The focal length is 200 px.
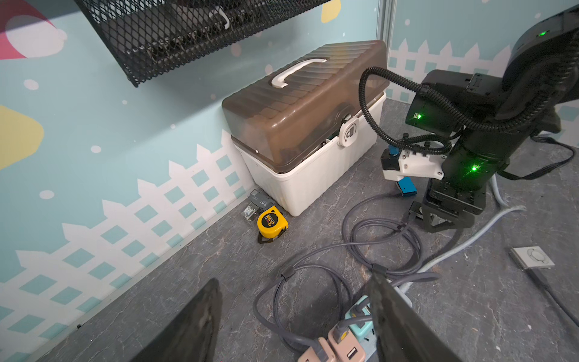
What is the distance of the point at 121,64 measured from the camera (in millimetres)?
173

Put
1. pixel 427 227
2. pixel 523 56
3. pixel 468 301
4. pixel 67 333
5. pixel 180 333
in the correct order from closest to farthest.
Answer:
pixel 180 333
pixel 523 56
pixel 468 301
pixel 427 227
pixel 67 333

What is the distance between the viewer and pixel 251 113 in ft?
1.08

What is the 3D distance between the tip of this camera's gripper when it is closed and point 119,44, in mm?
223

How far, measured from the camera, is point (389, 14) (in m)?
0.60

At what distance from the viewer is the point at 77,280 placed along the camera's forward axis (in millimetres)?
377

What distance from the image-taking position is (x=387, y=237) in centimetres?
37.7

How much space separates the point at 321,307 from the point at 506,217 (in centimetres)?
36.2

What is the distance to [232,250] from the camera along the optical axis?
417mm

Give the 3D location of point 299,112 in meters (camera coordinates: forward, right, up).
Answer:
(0.316, 0.012, 0.092)

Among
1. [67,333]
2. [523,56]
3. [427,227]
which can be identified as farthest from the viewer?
[67,333]

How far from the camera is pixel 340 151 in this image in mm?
420

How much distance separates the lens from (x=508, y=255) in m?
0.32

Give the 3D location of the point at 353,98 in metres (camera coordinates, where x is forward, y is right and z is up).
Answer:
(0.385, 0.115, 0.136)

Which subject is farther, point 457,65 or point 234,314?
point 457,65

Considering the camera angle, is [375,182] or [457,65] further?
[457,65]

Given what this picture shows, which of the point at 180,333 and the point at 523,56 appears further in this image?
the point at 523,56

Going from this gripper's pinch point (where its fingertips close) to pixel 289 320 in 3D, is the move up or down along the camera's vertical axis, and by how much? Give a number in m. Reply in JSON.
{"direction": "down", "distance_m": 0.163}

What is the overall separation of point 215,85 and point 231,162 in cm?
16.3

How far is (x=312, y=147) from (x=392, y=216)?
211 mm

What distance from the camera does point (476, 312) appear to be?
0.927ft

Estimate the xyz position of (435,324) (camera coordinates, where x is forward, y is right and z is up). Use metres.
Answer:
(0.283, 0.201, -0.195)

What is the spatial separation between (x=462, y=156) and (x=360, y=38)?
0.50 m

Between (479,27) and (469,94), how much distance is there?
438mm

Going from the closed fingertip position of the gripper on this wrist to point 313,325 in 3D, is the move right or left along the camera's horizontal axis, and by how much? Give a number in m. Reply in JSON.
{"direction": "right", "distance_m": 0.032}

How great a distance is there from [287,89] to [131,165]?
30.5cm

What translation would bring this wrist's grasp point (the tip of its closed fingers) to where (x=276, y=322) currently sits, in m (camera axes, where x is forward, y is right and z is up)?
(0.223, -0.026, -0.166)
